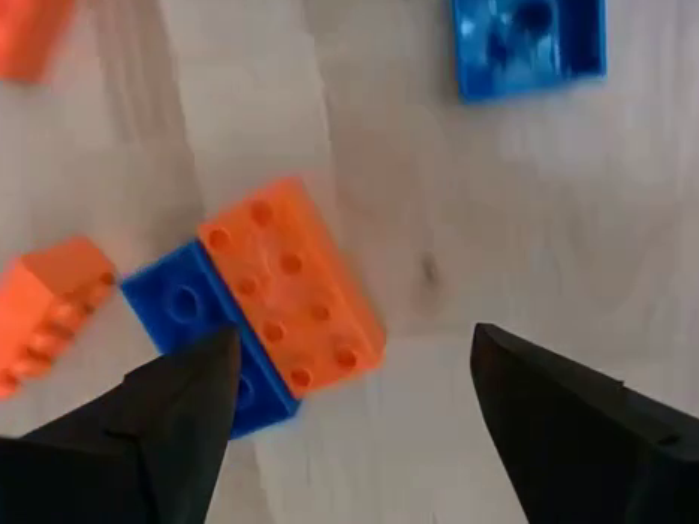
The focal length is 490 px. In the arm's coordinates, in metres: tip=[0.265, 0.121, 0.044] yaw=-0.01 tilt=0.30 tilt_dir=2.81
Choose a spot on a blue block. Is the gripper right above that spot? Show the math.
Blue block: at (183, 307)
Where the gripper would land: (395, 273)
Offset right in the picture ≈ -0.062 m
Offset up in the picture ≈ -0.009 m
Picture right, in the arm's axes = (cos(yaw), sin(yaw)) = (cos(-0.01), sin(-0.01)) = (1.000, -0.010)
Picture up, in the arm's axes = (-sin(yaw), cos(yaw)) = (0.010, 1.000)
Move = offset right × picture right + offset up × picture up = -0.062 × (1.000, -0.010) + (-0.009) × (0.010, 1.000) = (-0.062, -0.008) m
Target = tip + move = (0.265, 0.121) + (-0.062, -0.008) = (0.203, 0.113) m
Distance to move = √((-0.062)² + (-0.008)²) = 0.063 m
Lined up (within 0.02 m)? 0.063 ≥ 0.02, so no
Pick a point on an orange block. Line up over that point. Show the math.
Orange block: at (292, 283)
Where the gripper would land: (395, 273)
Offset right in the picture ≈ -0.027 m
Offset up in the picture ≈ 0.002 m
Picture right, in the arm's axes = (cos(yaw), sin(yaw)) = (cos(-0.01), sin(-0.01)) = (1.000, -0.010)
Picture up, in the arm's axes = (-sin(yaw), cos(yaw)) = (0.010, 1.000)
Move = offset right × picture right + offset up × picture up = -0.027 × (1.000, -0.010) + 0.002 × (0.010, 1.000) = (-0.027, 0.002) m
Target = tip + move = (0.265, 0.121) + (-0.027, 0.002) = (0.238, 0.123) m
Distance to move = √((-0.027)² + 0.002²) = 0.027 m
Already lined up (within 0.02 m)? 0.027 ≥ 0.02, so no
